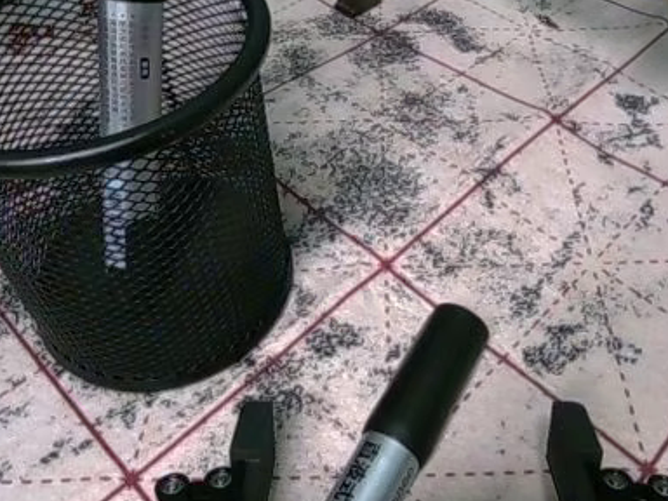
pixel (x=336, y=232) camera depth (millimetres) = 239
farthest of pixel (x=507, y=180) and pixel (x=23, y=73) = pixel (x=507, y=180)
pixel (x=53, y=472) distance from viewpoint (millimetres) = 193
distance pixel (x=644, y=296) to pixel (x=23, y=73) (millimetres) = 201
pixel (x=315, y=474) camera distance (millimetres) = 189
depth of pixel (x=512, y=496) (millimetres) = 181
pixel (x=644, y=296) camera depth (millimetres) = 216
